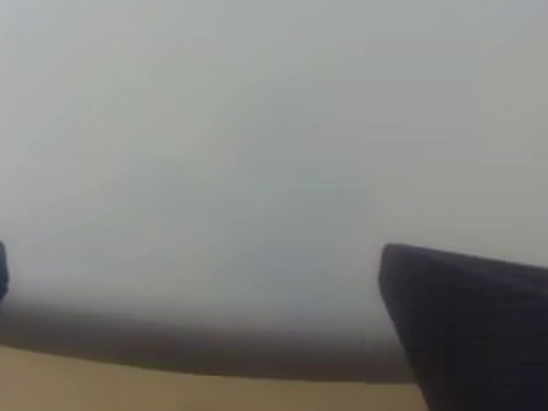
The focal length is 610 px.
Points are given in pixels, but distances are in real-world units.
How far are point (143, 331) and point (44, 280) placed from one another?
11.1 centimetres

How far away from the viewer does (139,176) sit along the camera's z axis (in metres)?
0.490

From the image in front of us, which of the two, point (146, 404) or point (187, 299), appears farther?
point (187, 299)

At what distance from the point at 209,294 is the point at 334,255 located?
12.2 centimetres

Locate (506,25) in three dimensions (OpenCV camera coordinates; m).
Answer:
(0.183, -0.131, 0.428)

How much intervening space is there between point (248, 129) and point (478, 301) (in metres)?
0.397

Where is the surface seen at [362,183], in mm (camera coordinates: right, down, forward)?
(74, -17, 502)

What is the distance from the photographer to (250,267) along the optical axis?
0.548 meters

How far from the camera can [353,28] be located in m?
0.425

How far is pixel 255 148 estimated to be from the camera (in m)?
0.479

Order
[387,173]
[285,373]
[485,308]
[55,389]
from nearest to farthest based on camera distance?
[485,308] < [55,389] < [387,173] < [285,373]

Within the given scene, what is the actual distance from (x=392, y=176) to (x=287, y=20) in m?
0.162

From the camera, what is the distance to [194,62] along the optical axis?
0.436 m

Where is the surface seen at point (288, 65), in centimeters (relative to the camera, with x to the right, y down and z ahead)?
(1.2, -10.3, 44.0)

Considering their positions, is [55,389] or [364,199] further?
[364,199]

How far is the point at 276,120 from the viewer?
46.5 centimetres

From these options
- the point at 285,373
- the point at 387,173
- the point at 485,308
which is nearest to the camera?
the point at 485,308

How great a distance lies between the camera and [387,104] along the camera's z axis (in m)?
0.461

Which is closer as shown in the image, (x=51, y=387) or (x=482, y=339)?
(x=482, y=339)

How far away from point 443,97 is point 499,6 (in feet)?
0.278

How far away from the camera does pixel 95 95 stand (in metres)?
0.449

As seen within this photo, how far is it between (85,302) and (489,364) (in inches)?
21.29

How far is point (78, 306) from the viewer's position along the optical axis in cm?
57.4
